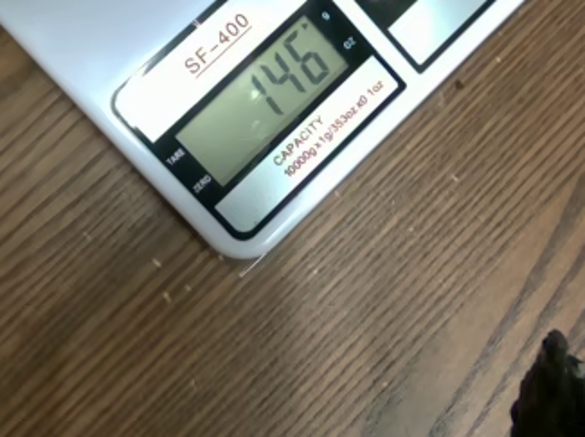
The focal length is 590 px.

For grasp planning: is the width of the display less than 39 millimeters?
Yes

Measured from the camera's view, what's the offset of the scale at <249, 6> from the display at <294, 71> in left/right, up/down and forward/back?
Left: 13 millimeters, up: 18 millimeters and back: 2 millimeters

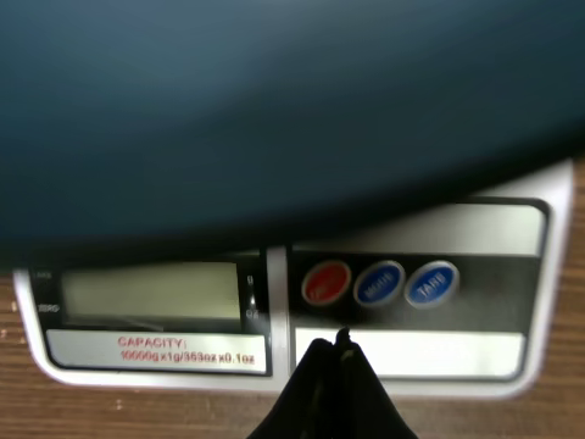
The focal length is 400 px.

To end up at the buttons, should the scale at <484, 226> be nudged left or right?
Left

